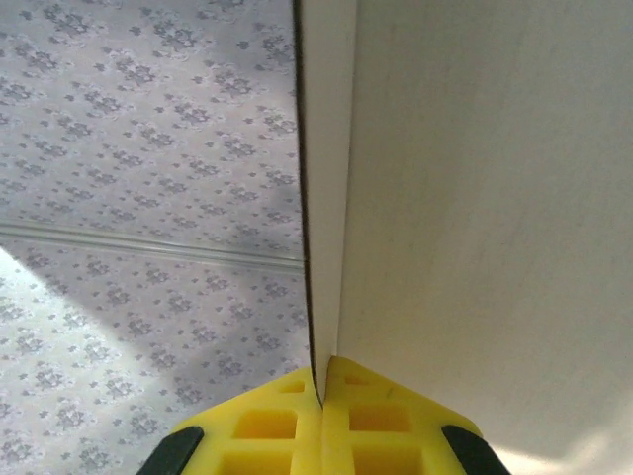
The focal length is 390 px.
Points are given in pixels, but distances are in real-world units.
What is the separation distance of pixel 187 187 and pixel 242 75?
27.6cm

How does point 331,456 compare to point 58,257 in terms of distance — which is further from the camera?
point 58,257

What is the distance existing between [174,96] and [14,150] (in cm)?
35.0

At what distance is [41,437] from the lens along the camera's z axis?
66.3 cm

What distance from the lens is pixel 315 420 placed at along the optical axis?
0.217 ft

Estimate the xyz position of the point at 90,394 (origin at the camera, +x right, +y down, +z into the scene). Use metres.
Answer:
(-0.421, 0.289, 0.707)

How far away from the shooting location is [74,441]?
664 mm

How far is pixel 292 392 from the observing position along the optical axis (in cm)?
7.7

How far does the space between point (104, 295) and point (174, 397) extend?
0.27 m

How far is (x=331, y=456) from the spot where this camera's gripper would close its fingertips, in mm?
37

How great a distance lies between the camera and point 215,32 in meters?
0.46

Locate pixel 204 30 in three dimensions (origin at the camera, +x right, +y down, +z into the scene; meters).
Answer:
(-0.135, -0.247, 0.455)

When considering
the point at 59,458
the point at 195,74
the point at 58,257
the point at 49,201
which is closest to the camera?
the point at 195,74

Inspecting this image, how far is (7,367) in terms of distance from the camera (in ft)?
2.36

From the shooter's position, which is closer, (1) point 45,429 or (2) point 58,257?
(1) point 45,429

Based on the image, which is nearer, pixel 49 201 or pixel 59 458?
pixel 59 458

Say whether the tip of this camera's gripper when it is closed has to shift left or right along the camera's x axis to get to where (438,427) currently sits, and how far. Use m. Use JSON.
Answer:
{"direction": "right", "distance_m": 0.019}

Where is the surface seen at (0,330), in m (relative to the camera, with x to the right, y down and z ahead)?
(-0.626, 0.182, 0.755)

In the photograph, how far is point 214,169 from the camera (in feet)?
2.17

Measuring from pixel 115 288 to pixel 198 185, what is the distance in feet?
1.05

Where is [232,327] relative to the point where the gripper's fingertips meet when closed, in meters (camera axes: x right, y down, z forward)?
(-0.177, 0.149, 0.705)

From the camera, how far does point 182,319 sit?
79.8 cm

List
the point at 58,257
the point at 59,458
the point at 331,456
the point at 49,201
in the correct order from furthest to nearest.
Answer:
the point at 58,257, the point at 49,201, the point at 59,458, the point at 331,456

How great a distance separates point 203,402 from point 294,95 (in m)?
0.56

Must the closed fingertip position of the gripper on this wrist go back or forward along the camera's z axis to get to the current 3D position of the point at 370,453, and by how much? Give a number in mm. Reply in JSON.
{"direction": "back", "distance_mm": 34}

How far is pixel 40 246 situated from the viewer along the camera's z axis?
85.9 cm

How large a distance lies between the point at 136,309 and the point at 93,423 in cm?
21.9
